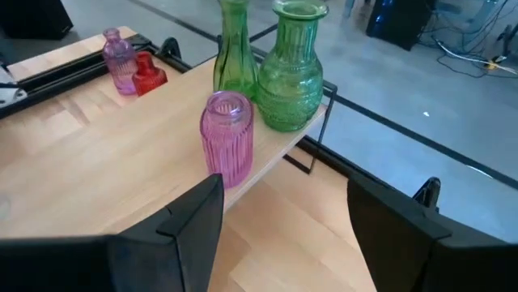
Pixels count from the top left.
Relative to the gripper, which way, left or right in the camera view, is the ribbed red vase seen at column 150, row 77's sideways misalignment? left
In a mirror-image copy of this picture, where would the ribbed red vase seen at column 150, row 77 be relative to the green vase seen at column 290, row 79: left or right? right
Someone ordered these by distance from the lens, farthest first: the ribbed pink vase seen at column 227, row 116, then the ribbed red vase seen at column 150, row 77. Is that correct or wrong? wrong
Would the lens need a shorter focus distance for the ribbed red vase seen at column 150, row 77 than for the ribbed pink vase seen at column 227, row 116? no
